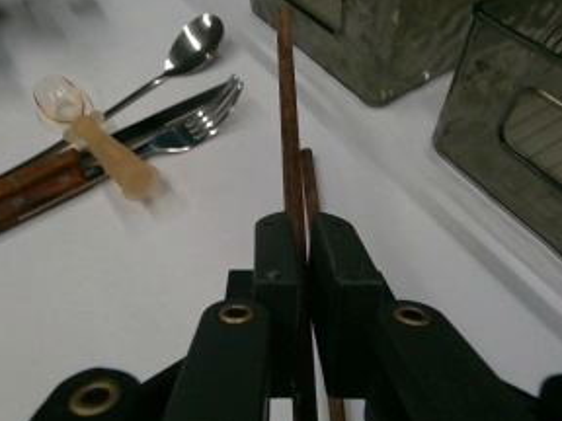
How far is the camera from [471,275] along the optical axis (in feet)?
0.625

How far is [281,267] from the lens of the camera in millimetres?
77

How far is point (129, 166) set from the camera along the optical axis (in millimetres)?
210

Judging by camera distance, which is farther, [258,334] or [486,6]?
[486,6]

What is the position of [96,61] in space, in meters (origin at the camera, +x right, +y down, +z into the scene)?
(-0.137, -0.111, 0.307)

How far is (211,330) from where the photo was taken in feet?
0.209

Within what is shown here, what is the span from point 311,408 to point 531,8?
0.204 meters

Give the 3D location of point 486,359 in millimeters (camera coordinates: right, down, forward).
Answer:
(80, 58, 169)

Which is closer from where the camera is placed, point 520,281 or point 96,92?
point 520,281

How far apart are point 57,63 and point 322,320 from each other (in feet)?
1.042

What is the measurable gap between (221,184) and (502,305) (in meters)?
0.144

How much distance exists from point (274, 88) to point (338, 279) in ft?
0.720

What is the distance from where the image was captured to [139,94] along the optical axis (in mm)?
277

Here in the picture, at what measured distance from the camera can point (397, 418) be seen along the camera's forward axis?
0.205 feet

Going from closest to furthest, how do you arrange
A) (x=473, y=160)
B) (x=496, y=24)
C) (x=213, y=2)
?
(x=496, y=24)
(x=473, y=160)
(x=213, y=2)

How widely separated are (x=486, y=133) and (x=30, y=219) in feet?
0.769

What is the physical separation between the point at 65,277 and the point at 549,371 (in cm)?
21.2

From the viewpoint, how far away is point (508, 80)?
17.4 centimetres

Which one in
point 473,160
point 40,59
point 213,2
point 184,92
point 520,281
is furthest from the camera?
point 213,2

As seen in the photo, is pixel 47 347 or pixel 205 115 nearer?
pixel 47 347

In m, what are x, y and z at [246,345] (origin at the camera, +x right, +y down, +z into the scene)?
(-0.005, 0.019, 0.060)

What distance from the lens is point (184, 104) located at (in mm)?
263

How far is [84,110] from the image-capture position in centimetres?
26.9
